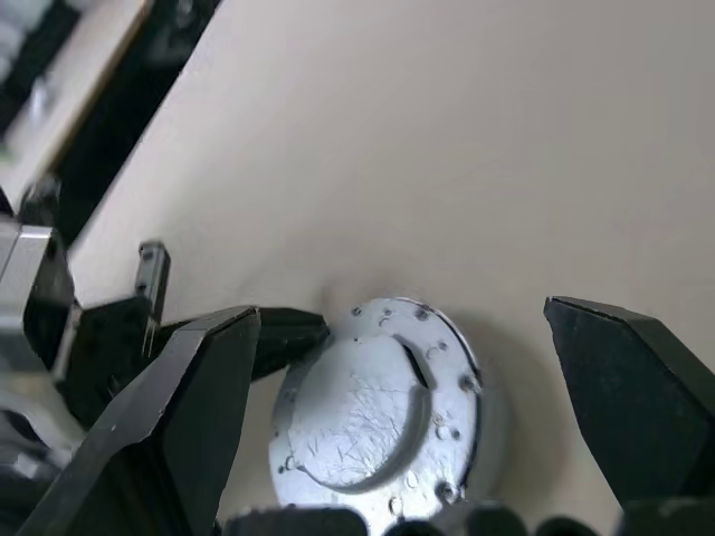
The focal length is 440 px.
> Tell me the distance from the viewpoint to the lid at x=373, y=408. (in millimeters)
The depth is 161 mm.
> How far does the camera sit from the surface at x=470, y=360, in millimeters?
It's roughly 152 mm from the lens.
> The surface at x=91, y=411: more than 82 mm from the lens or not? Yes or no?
Yes.
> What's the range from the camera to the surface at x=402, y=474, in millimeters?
It's about 148 mm away.
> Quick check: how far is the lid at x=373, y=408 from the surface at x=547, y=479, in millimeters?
About 62 mm, straight-line.
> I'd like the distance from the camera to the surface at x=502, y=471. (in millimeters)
The depth is 152 mm.
